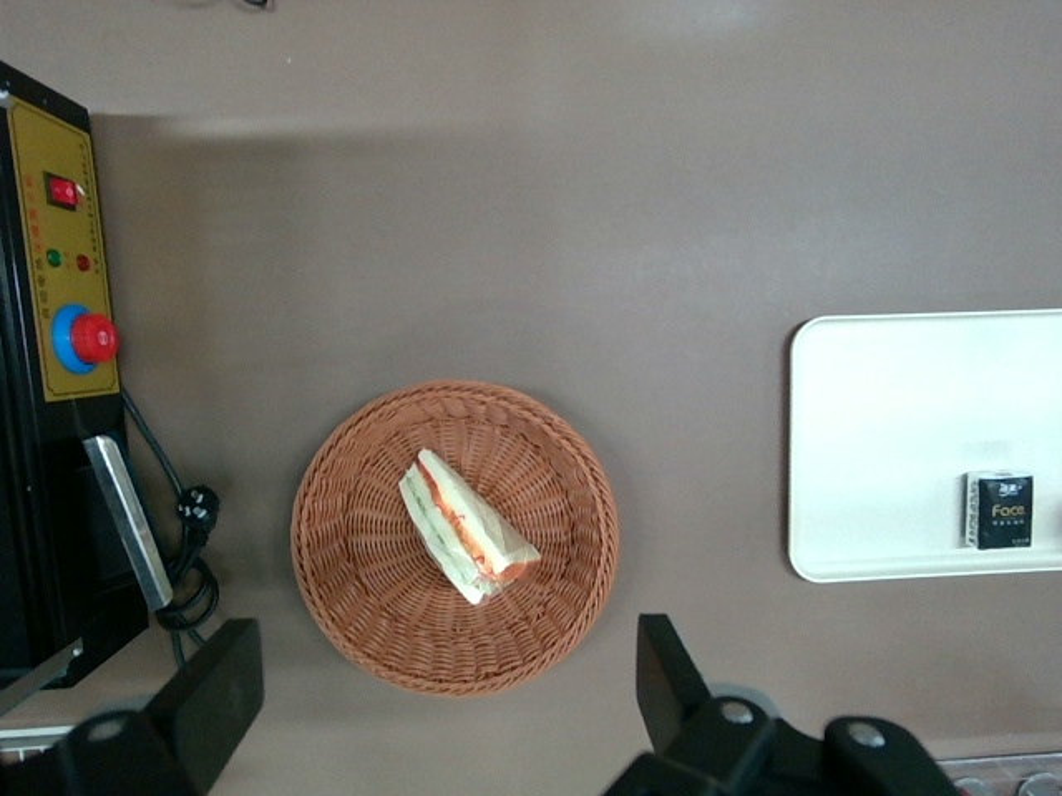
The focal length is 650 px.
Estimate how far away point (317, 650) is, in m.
0.64
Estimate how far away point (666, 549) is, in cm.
64.4
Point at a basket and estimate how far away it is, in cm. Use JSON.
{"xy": [377, 596], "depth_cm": 62.2}
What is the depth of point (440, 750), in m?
0.66
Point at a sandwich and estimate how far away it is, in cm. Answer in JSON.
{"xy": [470, 539], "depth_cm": 52.9}
